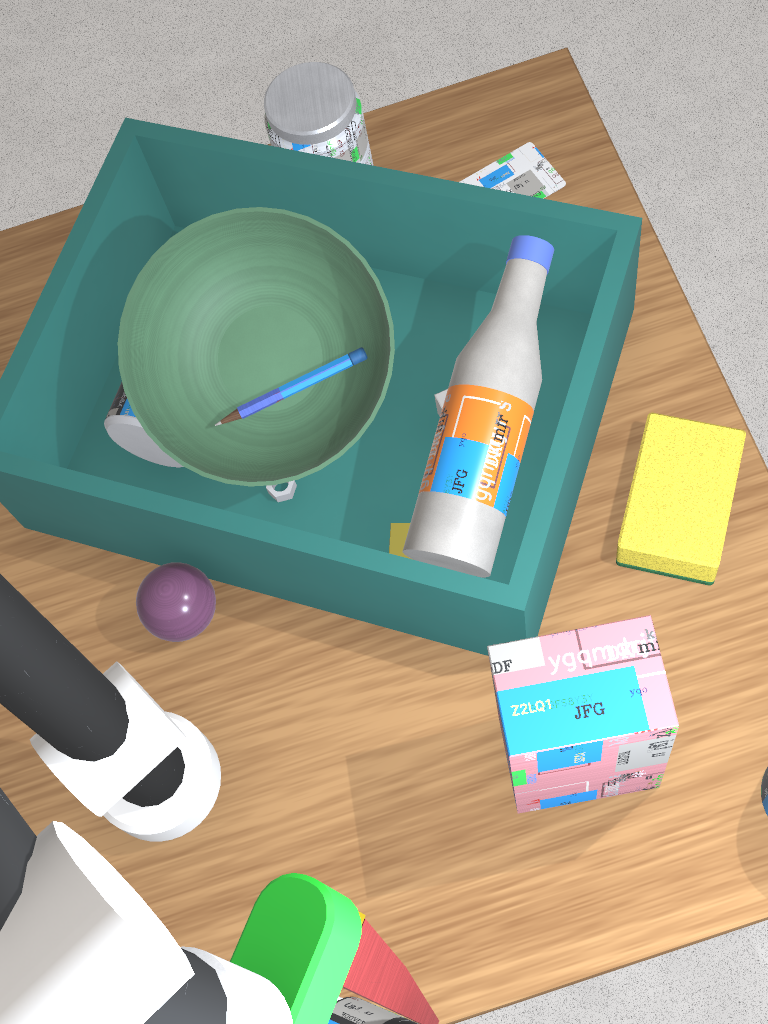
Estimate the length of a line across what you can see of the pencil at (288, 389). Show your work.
Actual size ≈ 11.9 cm
Edges: (215, 425), (364, 352)
Size in pixels = √((364 − 215)² + (425 − 352)²) = 166 px
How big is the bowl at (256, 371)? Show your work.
Actual size ≈ 19.2 cm
Edges: (256, 207), (256, 485)
Size in pixels = 485 − 207 = 278 px
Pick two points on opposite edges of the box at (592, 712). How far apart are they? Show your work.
Actual size ≈ 9.7 cm
Edges: (501, 730), (671, 698)
Size in pixels = √((671 − 501)² + (730 − 698)²) = 173 px
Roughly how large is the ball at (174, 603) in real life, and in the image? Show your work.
Actual size ≈ 5.5 cm
Edges: (148, 630), (204, 574)
Size in pixels = √((204 − 148)² + (630 − 574)²) = 79 px
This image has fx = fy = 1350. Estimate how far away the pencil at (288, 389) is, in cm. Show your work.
Distance = focal length × actual size ÷ size in pixels = 1350 × 11.9 ÷ 166 = 96.8 cm
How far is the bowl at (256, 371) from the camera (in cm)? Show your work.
Distance = focal length × actual size ÷ size in pixels = 1350 × 19.2 ÷ 278 = 93.2 cm
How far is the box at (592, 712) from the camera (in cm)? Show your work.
Distance = focal length × actual size ÷ size in pixels = 1350 × 9.7 ÷ 173 = 75.7 cm
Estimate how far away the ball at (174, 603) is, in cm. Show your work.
Distance = focal length × actual size ÷ size in pixels = 1350 × 5.5 ÷ 79 = 94.0 cm
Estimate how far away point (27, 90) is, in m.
2.461
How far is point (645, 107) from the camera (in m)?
2.282
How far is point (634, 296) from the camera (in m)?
1.028
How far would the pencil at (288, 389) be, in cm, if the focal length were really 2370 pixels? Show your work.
Distance = focal length × actual size ÷ size in pixels = 2370 × 11.9 ÷ 166 = 169.9 cm
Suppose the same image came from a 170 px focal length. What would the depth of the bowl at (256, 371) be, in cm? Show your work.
Distance = focal length × actual size ÷ size in pixels = 170 × 19.2 ÷ 278 = 11.7 cm
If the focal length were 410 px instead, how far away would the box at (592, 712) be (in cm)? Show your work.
Distance = focal length × actual size ÷ size in pixels = 410 × 9.7 ÷ 173 = 23.0 cm
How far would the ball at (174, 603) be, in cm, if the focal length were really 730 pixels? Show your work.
Distance = focal length × actual size ÷ size in pixels = 730 × 5.5 ÷ 79 = 50.8 cm
